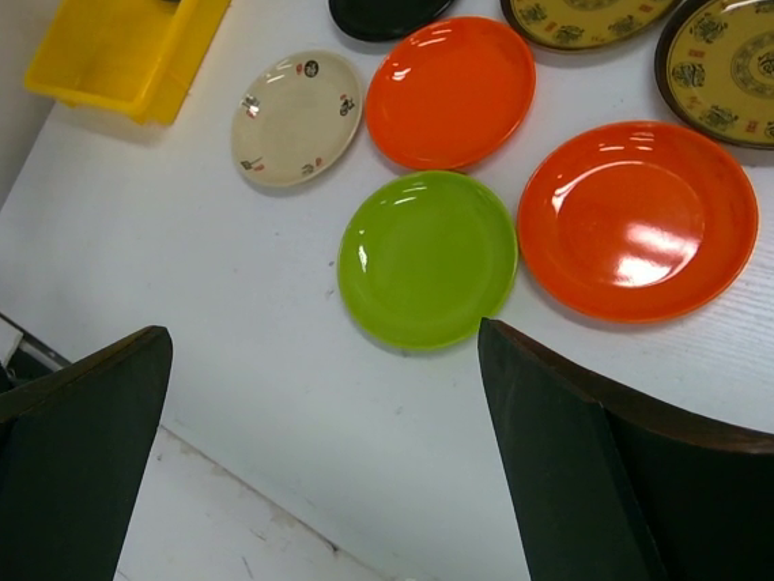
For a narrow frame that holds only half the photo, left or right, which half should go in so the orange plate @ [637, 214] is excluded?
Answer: left
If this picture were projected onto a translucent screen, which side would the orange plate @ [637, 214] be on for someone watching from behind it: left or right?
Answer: left
